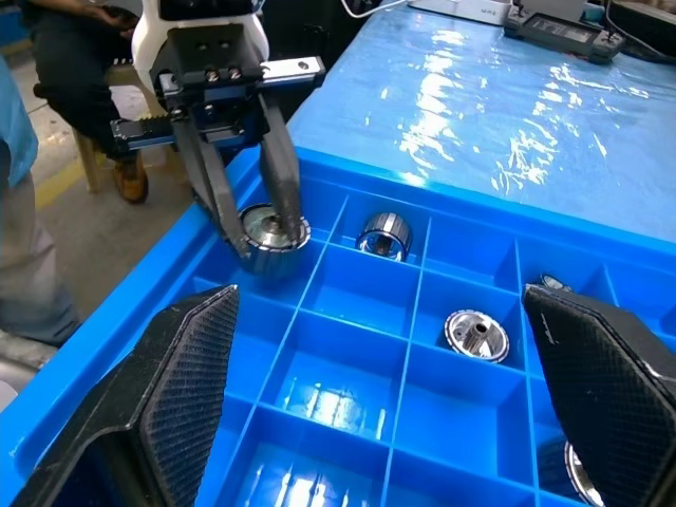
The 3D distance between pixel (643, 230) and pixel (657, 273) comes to 14 cm.
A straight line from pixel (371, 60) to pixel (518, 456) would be 52 cm long.
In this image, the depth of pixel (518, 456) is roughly 17 cm.
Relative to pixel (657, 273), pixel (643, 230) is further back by 11 cm.
